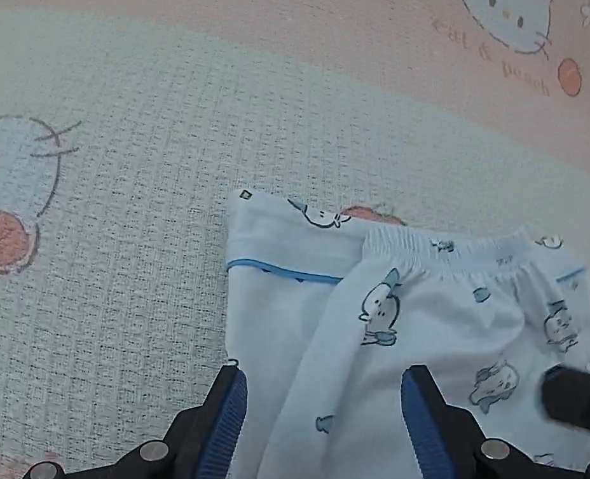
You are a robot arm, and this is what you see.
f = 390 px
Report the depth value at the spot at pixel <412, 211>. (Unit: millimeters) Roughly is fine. 219 mm
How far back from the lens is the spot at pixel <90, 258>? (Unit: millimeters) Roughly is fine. 145 mm
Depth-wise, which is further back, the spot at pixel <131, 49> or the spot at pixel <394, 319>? The spot at pixel <131, 49>
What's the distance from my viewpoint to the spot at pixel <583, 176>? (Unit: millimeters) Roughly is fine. 352 mm
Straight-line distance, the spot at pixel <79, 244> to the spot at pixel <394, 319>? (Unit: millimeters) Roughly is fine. 136 mm
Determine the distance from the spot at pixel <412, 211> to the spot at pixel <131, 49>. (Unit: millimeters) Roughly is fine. 197 mm
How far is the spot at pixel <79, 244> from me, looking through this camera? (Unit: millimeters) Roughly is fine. 146 mm
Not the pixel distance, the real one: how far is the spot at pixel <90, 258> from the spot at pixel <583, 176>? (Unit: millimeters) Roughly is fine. 463 mm
